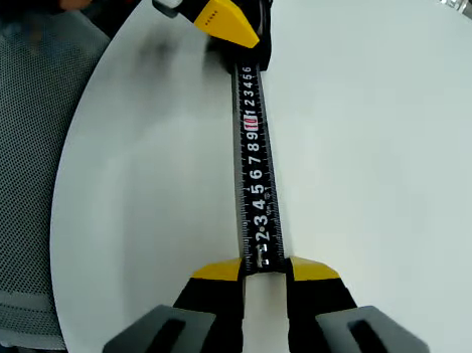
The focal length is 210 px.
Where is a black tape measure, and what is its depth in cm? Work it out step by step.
Pixel: (258, 212)
Edge pixels: (236, 169), (272, 165)
Apparent span = sqrt((272 - 236)^2 + (169 - 165)^2) = 36 px
Physical span ≈ 2.2 cm
Depth = focal length * physical span / apparent span = 210 * 2.2 / 36 = 12.8 cm
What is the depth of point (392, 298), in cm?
10.6
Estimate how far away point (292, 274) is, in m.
0.088
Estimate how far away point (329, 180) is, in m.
0.145
